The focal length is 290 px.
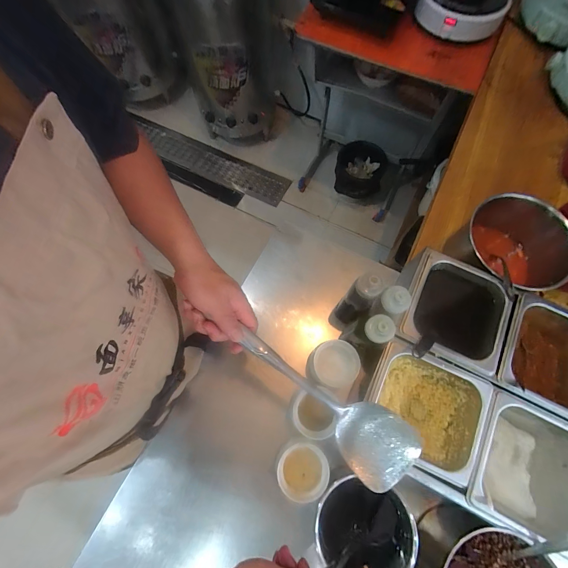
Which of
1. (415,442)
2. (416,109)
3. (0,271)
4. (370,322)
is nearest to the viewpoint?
(0,271)

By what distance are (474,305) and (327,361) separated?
0.958 feet

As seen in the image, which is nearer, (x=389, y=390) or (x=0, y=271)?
(x=0, y=271)

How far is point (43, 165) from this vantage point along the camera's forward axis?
0.191 metres

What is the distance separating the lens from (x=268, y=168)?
1852 mm

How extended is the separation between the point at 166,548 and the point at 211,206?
60.42 inches

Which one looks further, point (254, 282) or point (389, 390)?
point (254, 282)

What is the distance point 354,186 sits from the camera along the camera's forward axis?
1505 millimetres

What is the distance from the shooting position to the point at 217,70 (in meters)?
1.323

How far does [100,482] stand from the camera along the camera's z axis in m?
1.070

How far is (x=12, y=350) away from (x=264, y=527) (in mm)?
499

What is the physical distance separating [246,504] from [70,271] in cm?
49.8

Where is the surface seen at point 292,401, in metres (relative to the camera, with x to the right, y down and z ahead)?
(0.015, 0.201, 0.493)

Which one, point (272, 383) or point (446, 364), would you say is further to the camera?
point (272, 383)

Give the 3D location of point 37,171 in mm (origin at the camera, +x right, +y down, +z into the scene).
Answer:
(-158, -72, 186)

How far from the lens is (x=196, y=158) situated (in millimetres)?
1801

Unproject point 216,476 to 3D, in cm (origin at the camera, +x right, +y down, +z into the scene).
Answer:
(-12.1, 34.5, 51.9)

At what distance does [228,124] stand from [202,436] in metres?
1.555

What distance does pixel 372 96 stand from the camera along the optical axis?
1.142 m

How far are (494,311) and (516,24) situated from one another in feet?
3.319

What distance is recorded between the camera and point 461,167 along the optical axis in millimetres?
713

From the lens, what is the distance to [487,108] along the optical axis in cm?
80.6

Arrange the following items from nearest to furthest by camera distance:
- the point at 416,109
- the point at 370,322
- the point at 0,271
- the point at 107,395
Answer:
1. the point at 0,271
2. the point at 107,395
3. the point at 370,322
4. the point at 416,109
